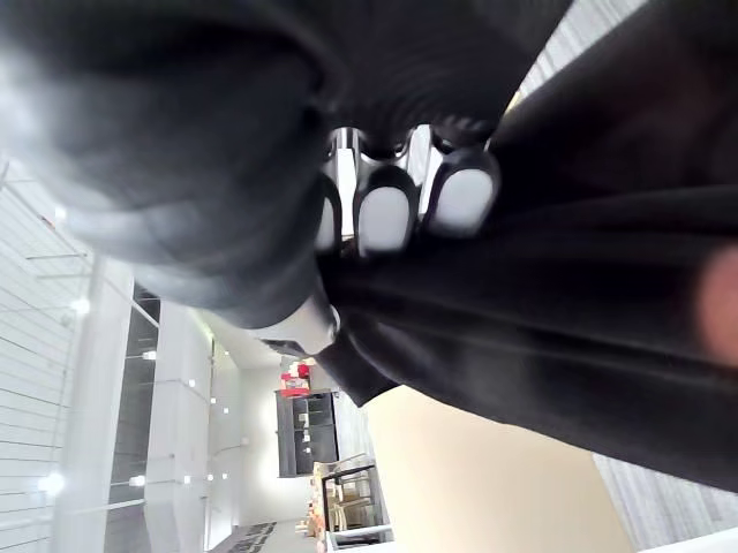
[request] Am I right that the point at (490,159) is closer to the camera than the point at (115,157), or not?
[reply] no
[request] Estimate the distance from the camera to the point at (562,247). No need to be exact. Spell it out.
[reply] four inches
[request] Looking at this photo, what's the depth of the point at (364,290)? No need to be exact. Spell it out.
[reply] five inches
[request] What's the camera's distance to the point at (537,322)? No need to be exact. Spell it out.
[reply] four inches
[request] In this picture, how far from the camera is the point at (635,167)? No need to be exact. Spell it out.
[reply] four inches
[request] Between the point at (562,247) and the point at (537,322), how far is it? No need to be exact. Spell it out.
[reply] one inch
